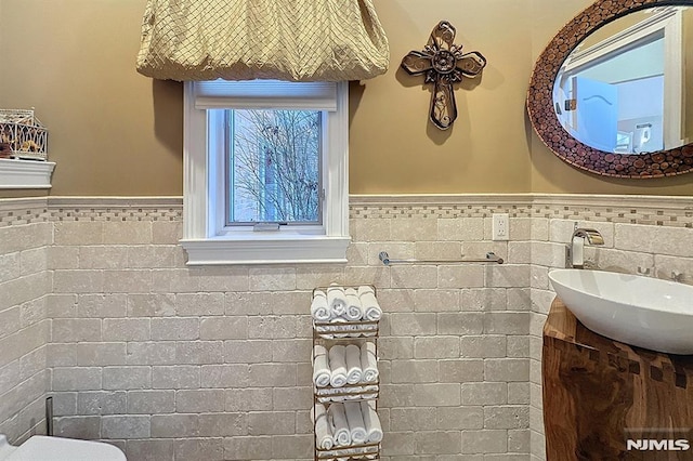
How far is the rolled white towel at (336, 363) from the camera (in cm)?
168.0
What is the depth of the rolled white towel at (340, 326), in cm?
165.8
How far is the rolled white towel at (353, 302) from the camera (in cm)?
164.6
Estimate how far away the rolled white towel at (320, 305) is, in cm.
165.0
